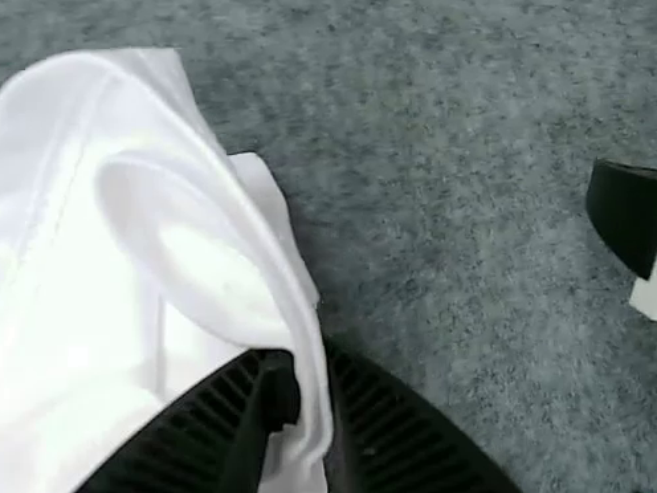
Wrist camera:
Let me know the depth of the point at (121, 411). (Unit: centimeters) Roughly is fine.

about 15 centimeters

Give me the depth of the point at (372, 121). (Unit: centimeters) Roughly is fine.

about 22 centimeters

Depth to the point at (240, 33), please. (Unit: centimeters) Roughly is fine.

about 21 centimeters

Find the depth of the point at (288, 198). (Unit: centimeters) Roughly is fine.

about 21 centimeters

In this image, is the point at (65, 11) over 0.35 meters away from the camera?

no

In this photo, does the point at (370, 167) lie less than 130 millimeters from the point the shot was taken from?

no

